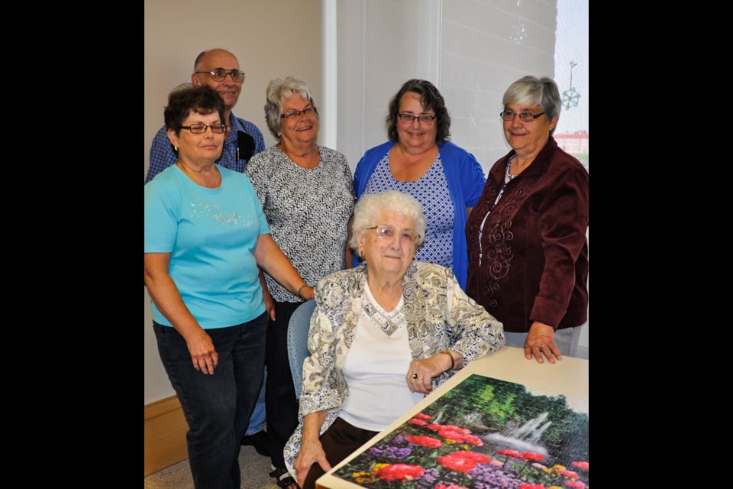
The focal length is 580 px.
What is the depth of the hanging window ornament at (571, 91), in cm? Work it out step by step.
Opposite edges: (570, 61), (573, 108)
Physical span ~ 17.9 cm
Span in the image = sqrt((573 - 570)**2 + (108 - 61)**2) = 47 px
Depth = focal length * physical span / span in the image = 580 * 17.9 / 47 = 220.9 cm
